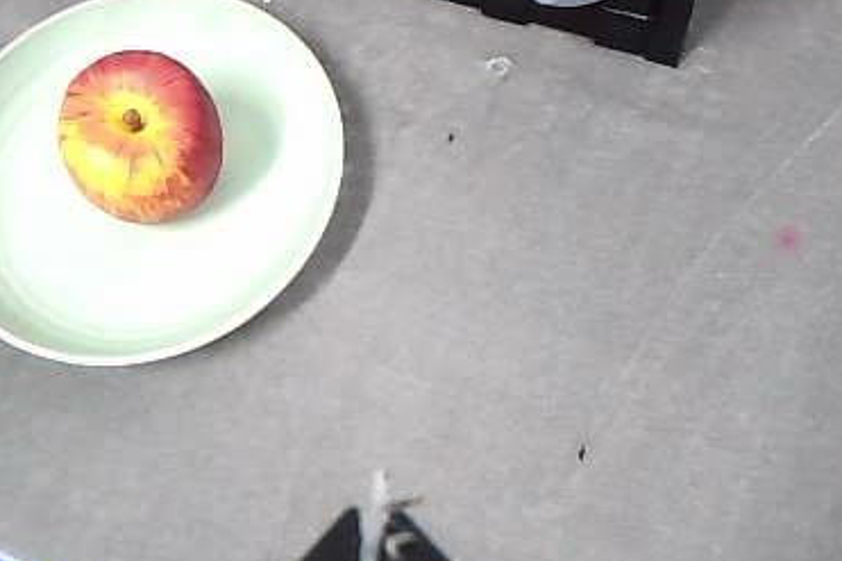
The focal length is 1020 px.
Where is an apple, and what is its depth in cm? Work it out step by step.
Pixel: (139, 119)
Edges: (140, 51), (140, 221)
Apparent size = 221 - 51 = 170 px
Physical size ≈ 7.3 cm
Depth = focal length * physical size / apparent size = 1020 * 7.3 / 170 = 43.8 cm
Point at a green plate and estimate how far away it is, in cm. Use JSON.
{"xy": [78, 285], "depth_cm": 47.6}
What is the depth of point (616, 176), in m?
0.470
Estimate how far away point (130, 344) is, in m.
0.456
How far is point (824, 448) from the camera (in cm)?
41.5
